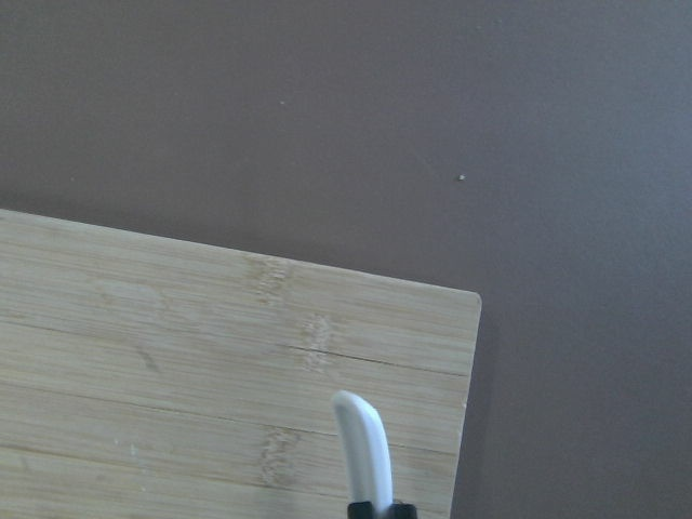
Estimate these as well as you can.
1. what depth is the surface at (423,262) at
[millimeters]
The surface at (423,262) sits about 221 mm away.
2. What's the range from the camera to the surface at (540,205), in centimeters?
I'd say 22.8 cm.
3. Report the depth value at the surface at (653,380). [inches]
I'd estimate 8.9 in.
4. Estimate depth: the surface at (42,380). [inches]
The camera is 7.5 in from the surface at (42,380).
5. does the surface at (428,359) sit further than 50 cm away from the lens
No.
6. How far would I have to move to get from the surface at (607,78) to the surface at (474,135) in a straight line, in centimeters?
The distance is about 7.1 cm.
